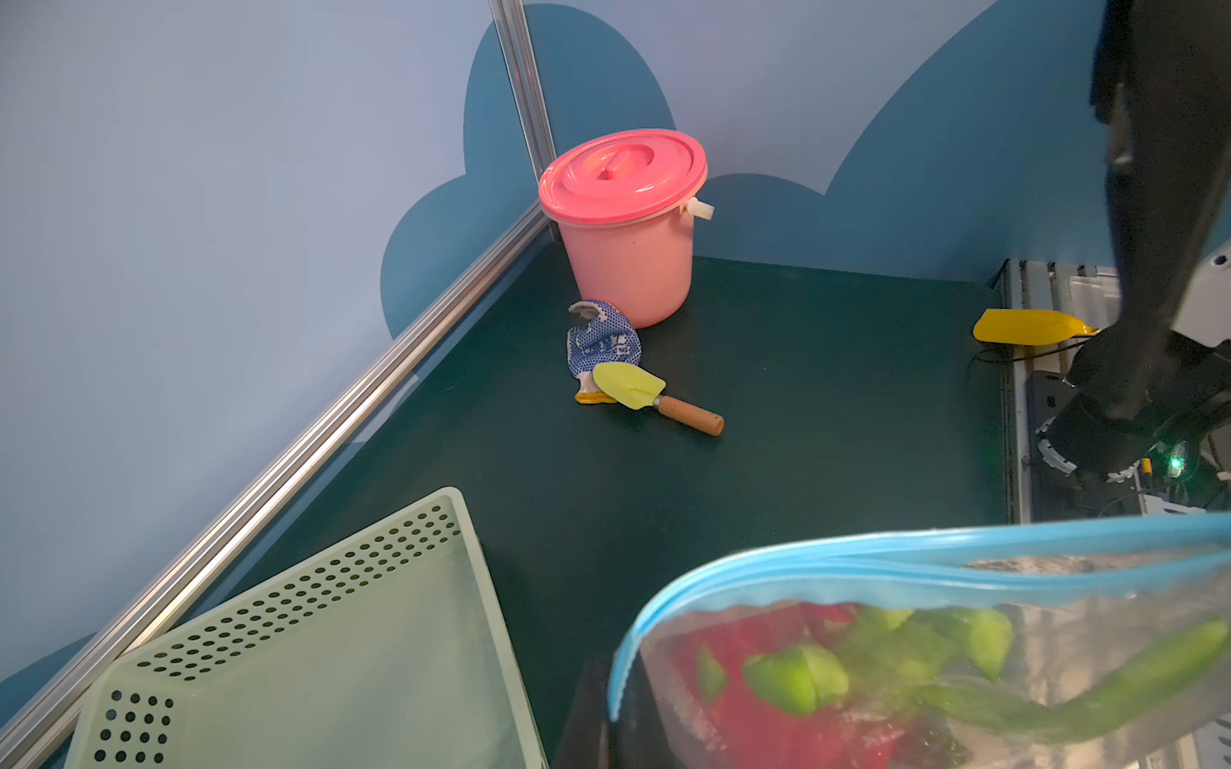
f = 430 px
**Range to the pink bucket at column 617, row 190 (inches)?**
19.7

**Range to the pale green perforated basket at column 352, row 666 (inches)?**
15.7

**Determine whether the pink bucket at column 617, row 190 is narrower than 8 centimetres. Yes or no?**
No.

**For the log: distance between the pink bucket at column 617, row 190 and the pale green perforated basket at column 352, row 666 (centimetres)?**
53.3

